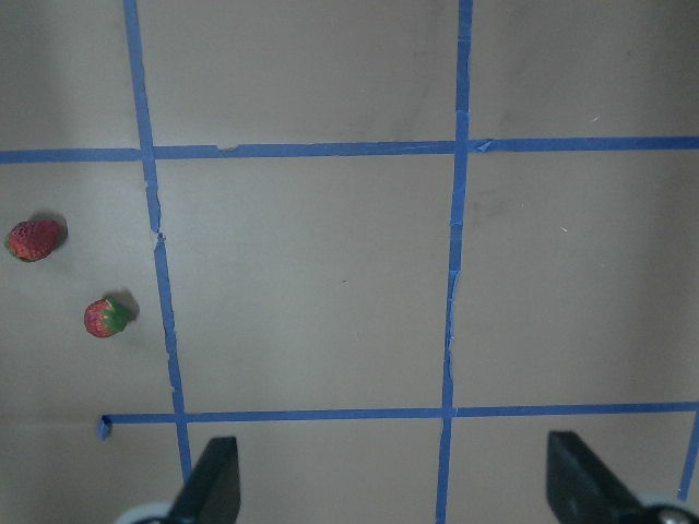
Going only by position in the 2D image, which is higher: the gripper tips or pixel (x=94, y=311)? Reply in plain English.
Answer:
Pixel (x=94, y=311) is higher in the 2D image.
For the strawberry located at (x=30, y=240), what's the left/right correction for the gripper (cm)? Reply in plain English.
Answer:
Best guess: 25.8 cm to the left.
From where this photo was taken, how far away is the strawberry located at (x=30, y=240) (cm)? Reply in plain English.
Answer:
Roughly 38.3 cm.
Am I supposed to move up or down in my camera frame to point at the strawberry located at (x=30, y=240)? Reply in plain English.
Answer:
Go up to aim at the strawberry located at (x=30, y=240).
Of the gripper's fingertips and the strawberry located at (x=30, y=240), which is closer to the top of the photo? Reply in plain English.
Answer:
The strawberry located at (x=30, y=240) is nearer the top of the photo than the gripper's fingertips.
